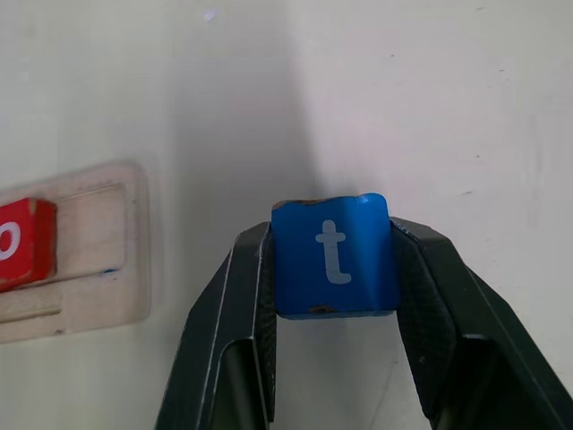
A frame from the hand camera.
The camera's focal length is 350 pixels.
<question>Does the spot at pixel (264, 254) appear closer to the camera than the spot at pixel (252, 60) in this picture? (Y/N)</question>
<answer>Y</answer>
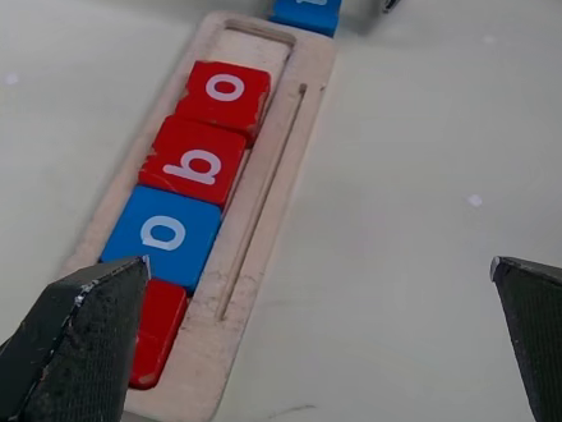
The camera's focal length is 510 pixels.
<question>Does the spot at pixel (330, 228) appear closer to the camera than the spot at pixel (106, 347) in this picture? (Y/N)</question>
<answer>N</answer>
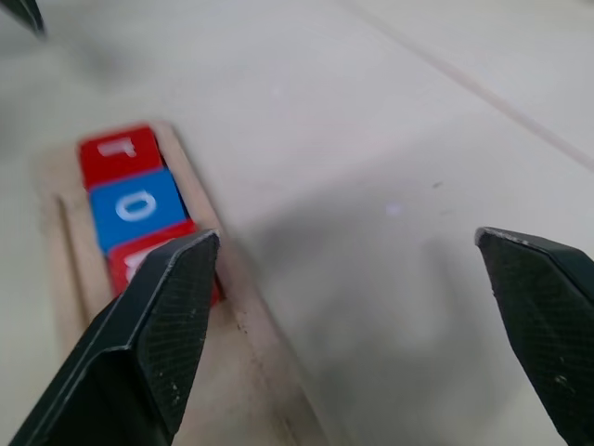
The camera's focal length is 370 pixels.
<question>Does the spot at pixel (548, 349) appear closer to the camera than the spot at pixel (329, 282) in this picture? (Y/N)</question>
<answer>Y</answer>
